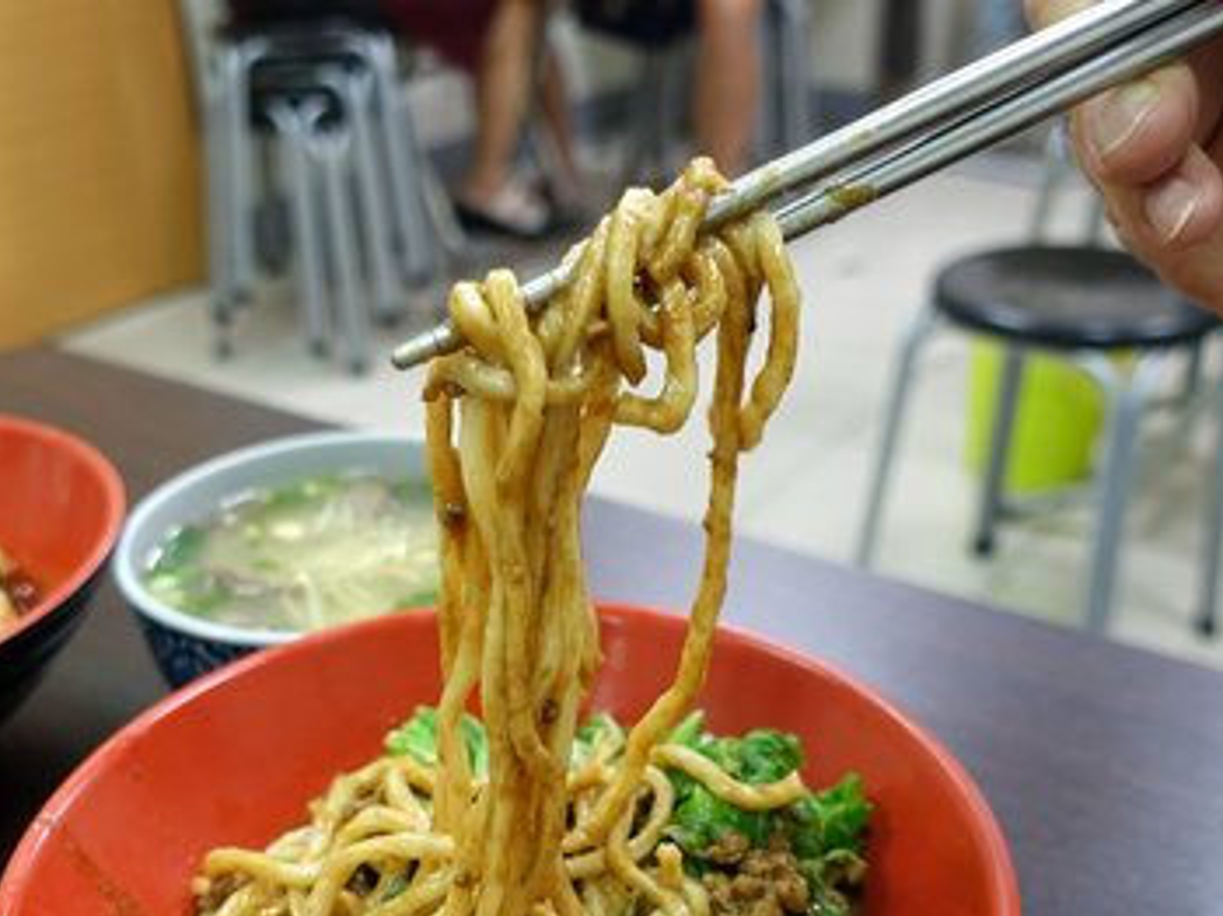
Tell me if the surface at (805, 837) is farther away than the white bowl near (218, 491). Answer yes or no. No.
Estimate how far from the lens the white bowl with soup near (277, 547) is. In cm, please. The white bowl with soup near (277, 547) sits about 49.8 cm away.
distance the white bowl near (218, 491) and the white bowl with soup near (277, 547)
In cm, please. Approximately 2.4 cm.
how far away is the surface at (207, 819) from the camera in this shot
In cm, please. It's about 40.5 cm away.
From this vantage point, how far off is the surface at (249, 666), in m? Close to 0.406 m.
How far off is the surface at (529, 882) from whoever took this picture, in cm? Its depth is about 35.6 cm.
